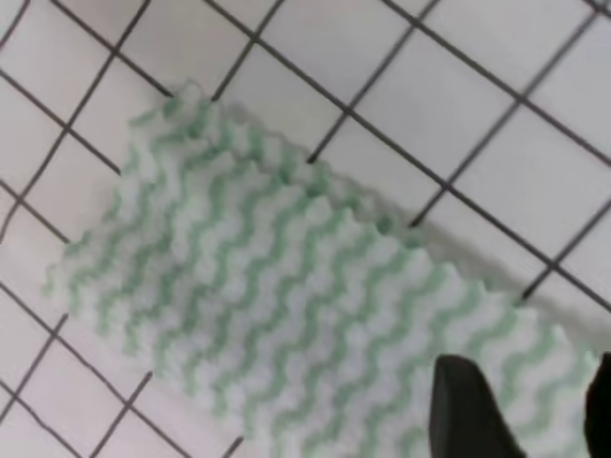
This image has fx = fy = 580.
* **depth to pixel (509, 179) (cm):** 21.9
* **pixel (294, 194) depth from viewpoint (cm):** 23.7
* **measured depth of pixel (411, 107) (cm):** 22.6
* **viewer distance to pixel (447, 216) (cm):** 22.7
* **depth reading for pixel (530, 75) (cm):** 21.4
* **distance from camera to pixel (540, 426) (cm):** 22.4
